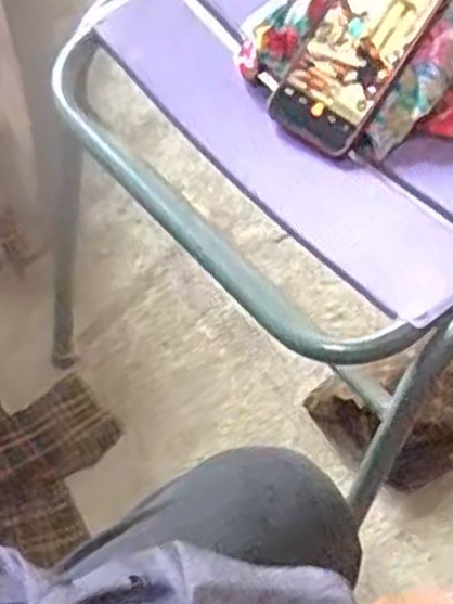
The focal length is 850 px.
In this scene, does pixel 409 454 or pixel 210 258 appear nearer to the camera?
pixel 210 258

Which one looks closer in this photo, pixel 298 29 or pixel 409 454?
pixel 298 29

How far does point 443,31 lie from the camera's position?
2.175ft

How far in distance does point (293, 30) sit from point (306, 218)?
14.9cm

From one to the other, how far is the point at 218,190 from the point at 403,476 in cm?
50.3

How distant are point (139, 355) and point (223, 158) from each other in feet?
1.423

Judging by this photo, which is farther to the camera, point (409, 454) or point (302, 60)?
point (409, 454)

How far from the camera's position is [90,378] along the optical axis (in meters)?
1.064

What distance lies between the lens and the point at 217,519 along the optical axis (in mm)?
484

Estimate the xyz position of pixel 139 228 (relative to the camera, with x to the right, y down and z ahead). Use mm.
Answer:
(-115, -93, 1176)

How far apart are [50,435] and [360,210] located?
1.614 feet

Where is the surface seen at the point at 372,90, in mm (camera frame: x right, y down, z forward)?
(109, -153, 669)

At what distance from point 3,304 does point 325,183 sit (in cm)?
58.9

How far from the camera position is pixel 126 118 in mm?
1314

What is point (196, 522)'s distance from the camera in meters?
0.483

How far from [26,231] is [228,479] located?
72.0 centimetres

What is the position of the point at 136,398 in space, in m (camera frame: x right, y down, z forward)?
(-0.111, 0.120, 1.048)

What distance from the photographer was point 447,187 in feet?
2.152

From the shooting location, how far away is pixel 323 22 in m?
0.688

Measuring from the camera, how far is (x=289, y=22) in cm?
69.5

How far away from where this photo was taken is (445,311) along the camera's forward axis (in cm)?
57.9
